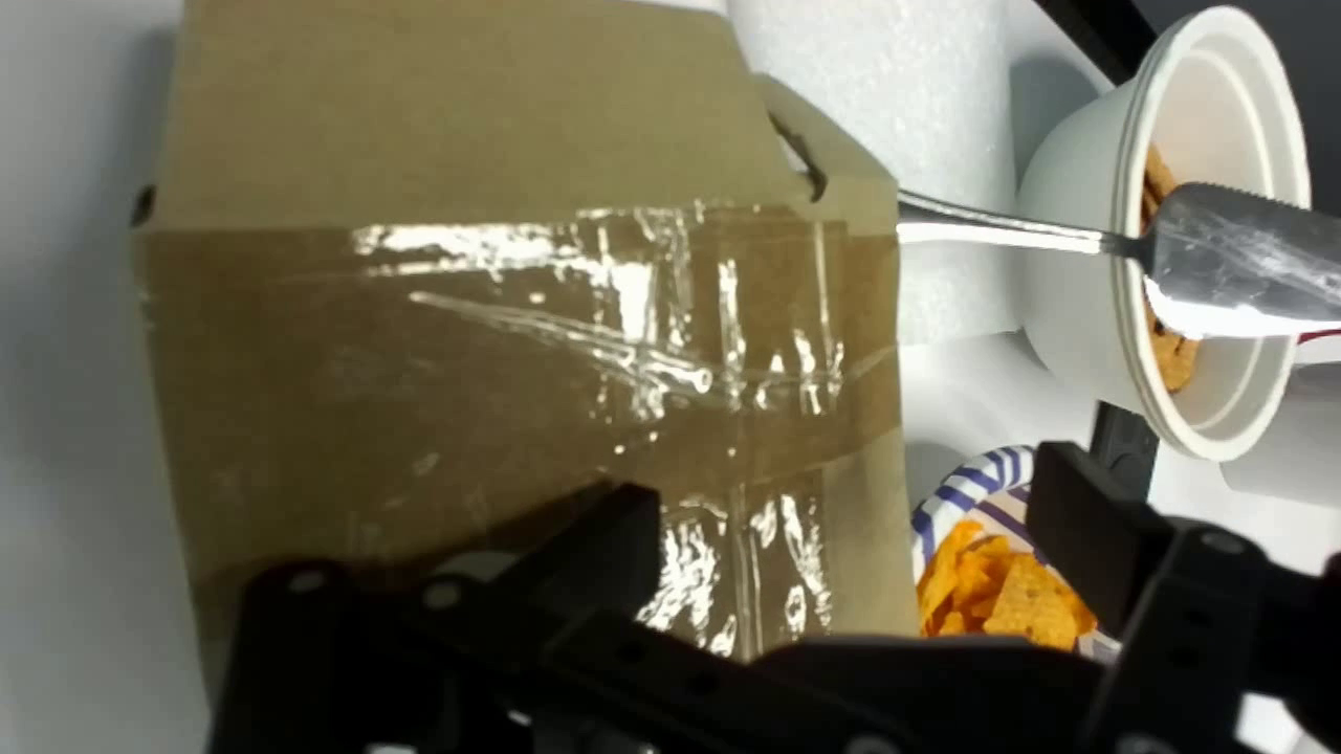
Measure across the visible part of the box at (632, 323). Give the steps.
Real size ≈ 13.1 cm
Edge pixels: (146, 338), (895, 316)
Size in the image = √((895 − 146)² + (338 − 316)²) = 749 px
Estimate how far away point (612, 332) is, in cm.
12.8
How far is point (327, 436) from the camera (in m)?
0.108
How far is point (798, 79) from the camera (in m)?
0.203
